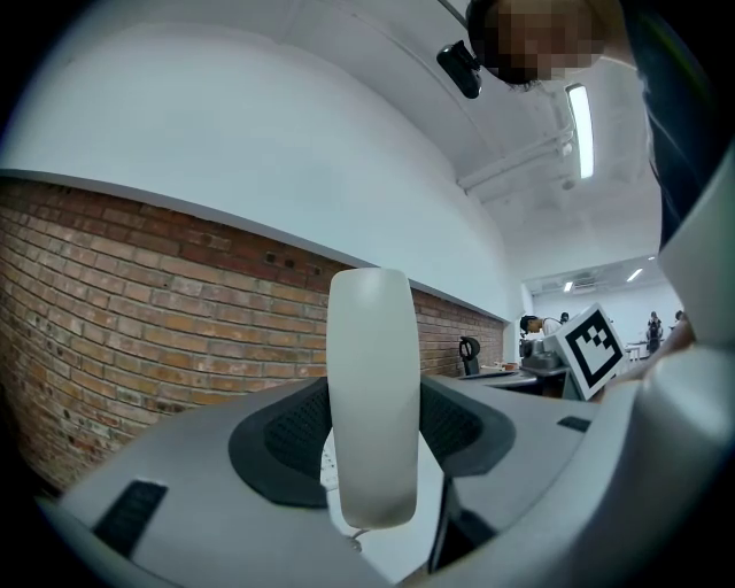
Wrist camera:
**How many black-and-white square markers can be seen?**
There is one black-and-white square marker.

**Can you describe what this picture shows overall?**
A fisheye view looks along a wall that is brick below and smooth and white above, with a smooth white rounded object in the middle of the foreground. A person with a blurred face leans in at the top right, near a black-and-white square marker. Farther back on the right is a bright room with ceiling lights and people.

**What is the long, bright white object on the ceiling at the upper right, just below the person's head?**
It is a ceiling light.

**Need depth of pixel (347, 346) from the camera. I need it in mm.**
Pixel (347, 346) sits 83 millimetres from the camera.

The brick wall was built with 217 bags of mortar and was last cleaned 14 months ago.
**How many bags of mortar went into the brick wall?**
217 bags

